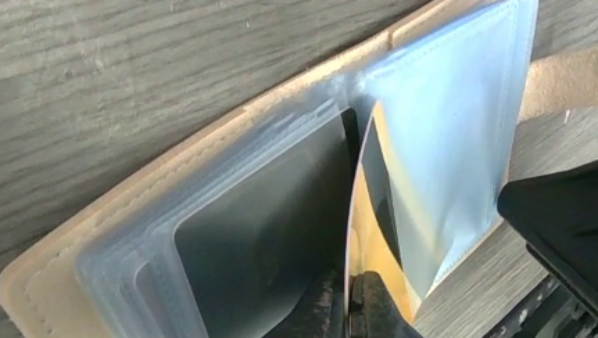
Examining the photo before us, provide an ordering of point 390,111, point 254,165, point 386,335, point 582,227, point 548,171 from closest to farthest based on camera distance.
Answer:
point 386,335 → point 254,165 → point 390,111 → point 582,227 → point 548,171

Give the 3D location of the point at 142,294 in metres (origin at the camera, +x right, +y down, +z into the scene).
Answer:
(-0.030, 0.024, 0.116)

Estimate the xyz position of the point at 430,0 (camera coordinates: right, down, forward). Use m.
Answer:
(0.035, -0.045, 0.160)

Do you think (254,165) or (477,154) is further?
(477,154)

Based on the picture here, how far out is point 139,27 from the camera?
11.0cm

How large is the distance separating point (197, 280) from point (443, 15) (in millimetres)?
94

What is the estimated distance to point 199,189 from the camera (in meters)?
0.120

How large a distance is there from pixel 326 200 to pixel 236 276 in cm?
3.0

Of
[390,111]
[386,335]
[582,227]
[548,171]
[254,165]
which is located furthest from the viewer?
[548,171]

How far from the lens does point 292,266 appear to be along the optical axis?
14.5 centimetres

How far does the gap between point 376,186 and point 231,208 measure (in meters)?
0.045

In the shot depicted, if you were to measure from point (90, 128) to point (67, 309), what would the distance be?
0.033m

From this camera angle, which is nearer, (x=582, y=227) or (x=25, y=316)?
(x=25, y=316)

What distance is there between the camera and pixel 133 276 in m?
0.113

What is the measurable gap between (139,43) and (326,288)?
0.059m

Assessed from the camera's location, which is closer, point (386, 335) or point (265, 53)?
point (386, 335)

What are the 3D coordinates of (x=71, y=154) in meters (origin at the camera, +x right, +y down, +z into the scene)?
(-0.040, -0.002, 0.109)

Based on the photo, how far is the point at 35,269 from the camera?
104mm

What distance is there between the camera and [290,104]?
0.134 meters

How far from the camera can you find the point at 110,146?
0.373ft

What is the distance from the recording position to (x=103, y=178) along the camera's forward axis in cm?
11.5

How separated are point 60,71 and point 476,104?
118 millimetres

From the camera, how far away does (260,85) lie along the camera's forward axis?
0.433ft
